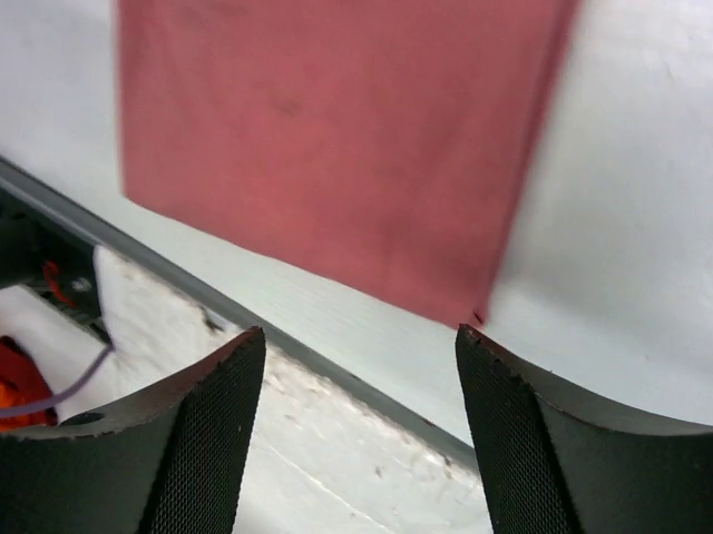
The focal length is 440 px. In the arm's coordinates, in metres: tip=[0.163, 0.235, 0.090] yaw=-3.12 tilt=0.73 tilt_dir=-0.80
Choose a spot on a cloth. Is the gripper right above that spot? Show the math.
Cloth: pixel (348, 139)
Spot straight below the gripper: (438, 269)
Gap right in the image ≈ -0.050 m
Gap up in the image ≈ 0.056 m
Image right, in the arm's axes = (cos(yaw), sin(yaw)) = (cos(-3.12), sin(-3.12)) = (-1.000, -0.022)
Image up, in the arm's axes = (-sin(yaw), cos(yaw)) = (0.022, -1.000)
Move = gap right · image right + gap up · image up = -0.050 · (-1.000, -0.022) + 0.056 · (0.022, -1.000) = (0.051, -0.055) m
Goal = tip + move = (0.163, 0.235) + (0.051, -0.055) = (0.214, 0.180) m
Length of the move = √(0.051² + (-0.055)²) = 0.075 m
Lined up (within 0.02 m)? 0.075 ≥ 0.02, so no
